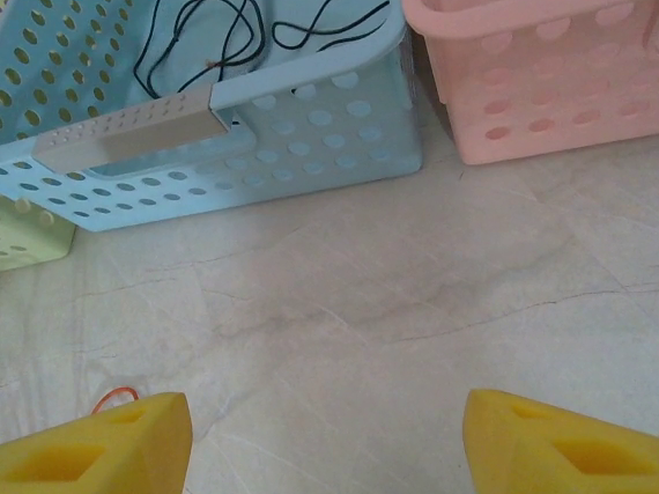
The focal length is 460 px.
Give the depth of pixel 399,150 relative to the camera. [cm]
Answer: 18.5 cm.
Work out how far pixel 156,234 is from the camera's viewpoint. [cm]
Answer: 24.6 cm.
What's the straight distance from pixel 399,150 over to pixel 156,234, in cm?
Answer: 14.1 cm.
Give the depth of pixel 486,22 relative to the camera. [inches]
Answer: 4.6 in.
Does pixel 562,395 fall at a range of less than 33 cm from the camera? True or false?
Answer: True.
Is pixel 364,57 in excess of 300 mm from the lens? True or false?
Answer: False.
